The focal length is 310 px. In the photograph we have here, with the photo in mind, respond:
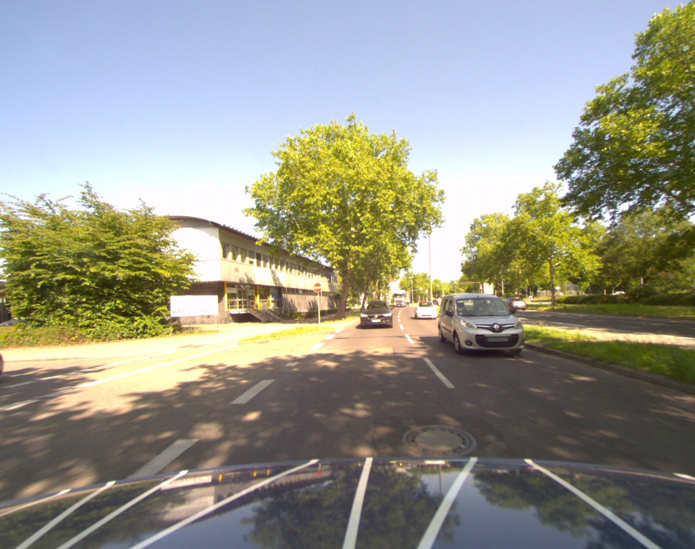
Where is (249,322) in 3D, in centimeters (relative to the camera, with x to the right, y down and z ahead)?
(-950, 485, 3114)

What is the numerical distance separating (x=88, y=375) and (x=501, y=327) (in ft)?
37.1

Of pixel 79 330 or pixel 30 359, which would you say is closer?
pixel 30 359

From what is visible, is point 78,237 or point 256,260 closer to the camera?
point 78,237

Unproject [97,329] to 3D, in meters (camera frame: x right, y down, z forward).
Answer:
(-13.10, 2.98, 17.15)

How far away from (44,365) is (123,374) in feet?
17.3

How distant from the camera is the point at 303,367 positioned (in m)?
7.99

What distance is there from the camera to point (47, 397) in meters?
6.27

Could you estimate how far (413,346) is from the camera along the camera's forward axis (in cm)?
933

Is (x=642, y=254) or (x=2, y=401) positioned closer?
(x=2, y=401)

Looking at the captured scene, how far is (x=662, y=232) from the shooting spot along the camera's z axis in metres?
31.4

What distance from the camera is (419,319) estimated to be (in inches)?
839

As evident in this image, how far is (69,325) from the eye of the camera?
663 inches

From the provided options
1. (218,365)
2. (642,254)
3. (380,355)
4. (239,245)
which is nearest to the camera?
(218,365)

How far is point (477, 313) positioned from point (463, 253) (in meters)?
55.4

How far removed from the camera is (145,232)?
67.1ft

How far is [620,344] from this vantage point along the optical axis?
21.9 feet

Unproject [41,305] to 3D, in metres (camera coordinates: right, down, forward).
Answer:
(-15.46, 1.66, 16.89)

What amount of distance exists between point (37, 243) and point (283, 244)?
13022 millimetres

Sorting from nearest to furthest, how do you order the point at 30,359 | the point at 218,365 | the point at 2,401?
the point at 2,401, the point at 218,365, the point at 30,359

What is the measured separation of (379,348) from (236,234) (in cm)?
2415

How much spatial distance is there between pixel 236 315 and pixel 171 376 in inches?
931

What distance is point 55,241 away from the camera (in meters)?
15.2
